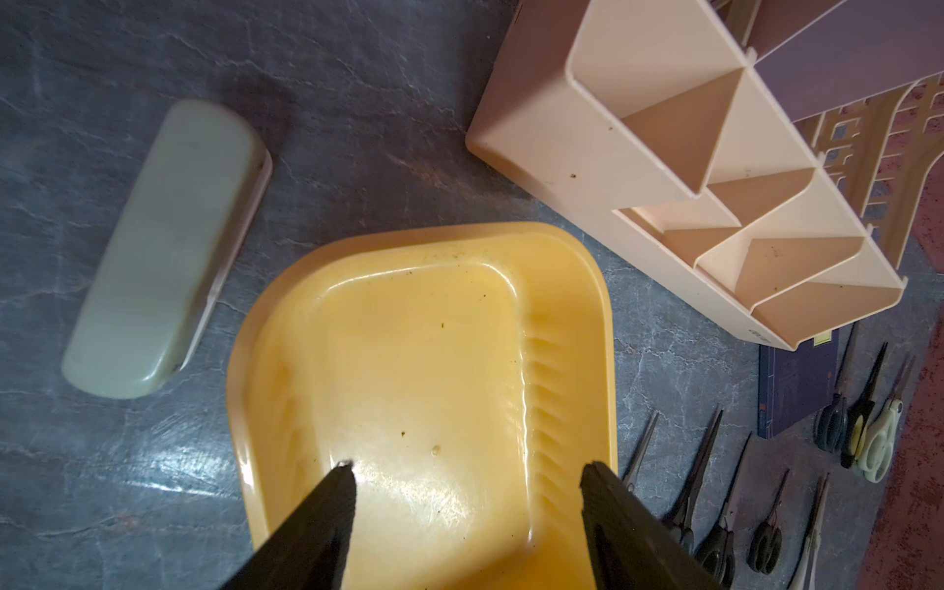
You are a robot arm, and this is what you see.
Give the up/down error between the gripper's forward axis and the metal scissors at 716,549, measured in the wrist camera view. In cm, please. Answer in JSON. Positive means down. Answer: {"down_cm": 28.4}
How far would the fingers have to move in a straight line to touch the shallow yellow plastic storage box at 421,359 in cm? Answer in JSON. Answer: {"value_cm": 10.6}
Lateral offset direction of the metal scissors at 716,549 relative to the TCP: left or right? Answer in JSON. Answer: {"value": "right"}
